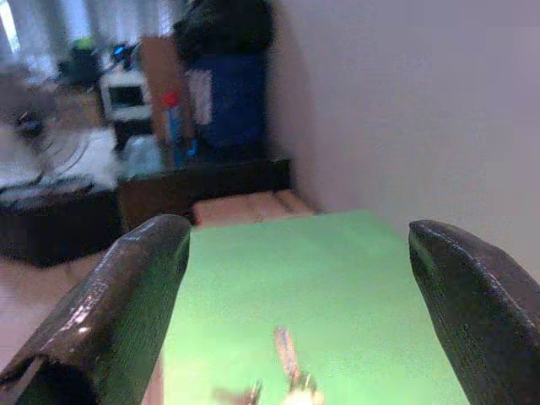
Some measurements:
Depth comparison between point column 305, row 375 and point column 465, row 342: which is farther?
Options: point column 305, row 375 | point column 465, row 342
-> point column 305, row 375
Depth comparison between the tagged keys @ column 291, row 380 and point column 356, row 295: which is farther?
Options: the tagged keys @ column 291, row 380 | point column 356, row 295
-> point column 356, row 295
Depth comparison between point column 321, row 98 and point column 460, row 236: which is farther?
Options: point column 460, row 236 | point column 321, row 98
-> point column 321, row 98
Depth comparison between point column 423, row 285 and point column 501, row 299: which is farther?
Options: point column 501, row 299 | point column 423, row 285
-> point column 423, row 285
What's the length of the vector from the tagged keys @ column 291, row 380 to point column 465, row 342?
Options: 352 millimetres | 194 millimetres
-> 352 millimetres
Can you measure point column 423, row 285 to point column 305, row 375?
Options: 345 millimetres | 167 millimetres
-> 345 millimetres
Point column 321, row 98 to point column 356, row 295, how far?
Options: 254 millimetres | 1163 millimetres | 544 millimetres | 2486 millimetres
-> 544 millimetres
